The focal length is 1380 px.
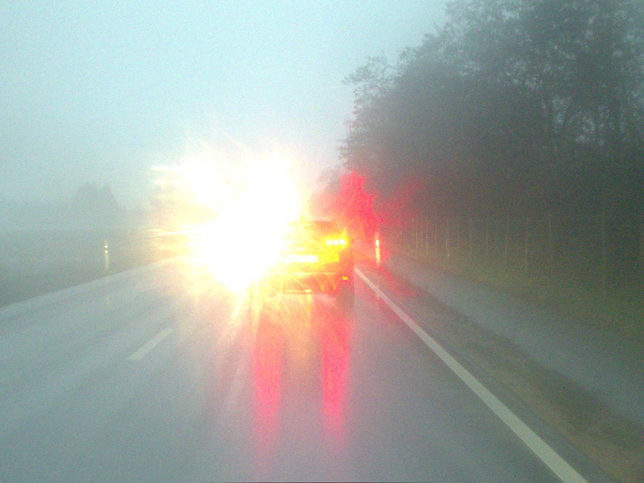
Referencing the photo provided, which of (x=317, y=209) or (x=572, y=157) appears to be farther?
(x=572, y=157)

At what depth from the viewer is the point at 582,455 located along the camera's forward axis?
9.46 metres

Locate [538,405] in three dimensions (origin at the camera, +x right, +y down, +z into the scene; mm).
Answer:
(1894, 1427, 12063)

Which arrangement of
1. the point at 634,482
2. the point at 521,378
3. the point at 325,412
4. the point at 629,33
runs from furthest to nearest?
1. the point at 629,33
2. the point at 325,412
3. the point at 521,378
4. the point at 634,482

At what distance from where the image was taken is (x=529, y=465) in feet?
30.0

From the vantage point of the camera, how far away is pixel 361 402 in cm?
2179

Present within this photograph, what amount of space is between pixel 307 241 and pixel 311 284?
0.68 metres

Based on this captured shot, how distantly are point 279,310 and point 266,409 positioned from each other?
1.56 m

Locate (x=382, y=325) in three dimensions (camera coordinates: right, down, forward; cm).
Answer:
(95, 131, 2176)

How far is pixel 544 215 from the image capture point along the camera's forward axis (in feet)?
142

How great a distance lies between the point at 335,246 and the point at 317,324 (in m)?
1.26

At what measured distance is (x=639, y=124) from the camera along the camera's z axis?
126 feet

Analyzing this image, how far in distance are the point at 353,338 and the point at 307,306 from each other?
0.88m

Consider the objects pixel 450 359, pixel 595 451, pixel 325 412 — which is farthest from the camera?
pixel 325 412

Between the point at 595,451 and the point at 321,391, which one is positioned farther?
the point at 321,391

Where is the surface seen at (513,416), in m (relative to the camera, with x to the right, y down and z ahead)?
(1.49, 1.35, 10.76)

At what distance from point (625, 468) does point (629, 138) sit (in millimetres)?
30327

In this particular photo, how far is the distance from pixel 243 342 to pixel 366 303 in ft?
6.67

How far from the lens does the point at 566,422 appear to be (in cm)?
1117

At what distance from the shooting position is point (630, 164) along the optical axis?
107 ft

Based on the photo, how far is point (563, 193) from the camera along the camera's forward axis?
42.8 metres

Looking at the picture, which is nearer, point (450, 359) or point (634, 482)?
point (634, 482)

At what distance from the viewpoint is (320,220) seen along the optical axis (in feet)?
71.7
